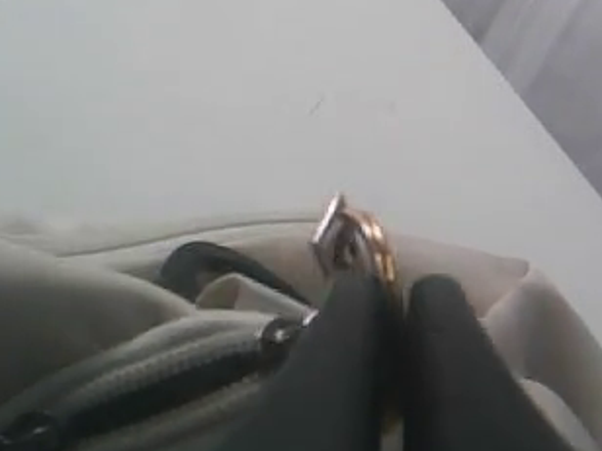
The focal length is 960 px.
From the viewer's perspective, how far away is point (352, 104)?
0.548 m

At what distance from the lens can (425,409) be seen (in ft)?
0.297

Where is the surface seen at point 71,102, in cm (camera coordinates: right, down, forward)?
(-10.9, -5.9, 47.0)

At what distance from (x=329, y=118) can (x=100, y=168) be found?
138mm

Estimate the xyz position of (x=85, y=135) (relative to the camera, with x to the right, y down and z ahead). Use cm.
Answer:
(-10.0, -4.2, 45.9)

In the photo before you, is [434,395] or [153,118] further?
[153,118]

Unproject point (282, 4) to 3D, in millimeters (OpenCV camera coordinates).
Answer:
(-12, -137, 590)

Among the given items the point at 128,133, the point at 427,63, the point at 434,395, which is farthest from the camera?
the point at 427,63

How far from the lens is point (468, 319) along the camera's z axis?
104mm

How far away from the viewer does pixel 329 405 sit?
0.088m

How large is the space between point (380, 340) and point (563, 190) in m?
0.488

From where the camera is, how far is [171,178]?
1.509 ft

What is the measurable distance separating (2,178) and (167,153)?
0.076 meters

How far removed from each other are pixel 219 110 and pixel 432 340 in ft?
1.362

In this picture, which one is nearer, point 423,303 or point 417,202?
point 423,303

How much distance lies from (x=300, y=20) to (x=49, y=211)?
0.227m

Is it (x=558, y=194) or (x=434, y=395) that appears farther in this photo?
(x=558, y=194)

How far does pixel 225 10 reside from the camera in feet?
1.855

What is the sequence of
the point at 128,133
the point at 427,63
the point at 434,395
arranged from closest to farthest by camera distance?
the point at 434,395
the point at 128,133
the point at 427,63

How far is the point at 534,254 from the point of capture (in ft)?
1.692

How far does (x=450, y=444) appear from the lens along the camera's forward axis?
0.082 meters

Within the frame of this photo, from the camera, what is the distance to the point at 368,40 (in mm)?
598

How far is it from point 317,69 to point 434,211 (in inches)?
4.52
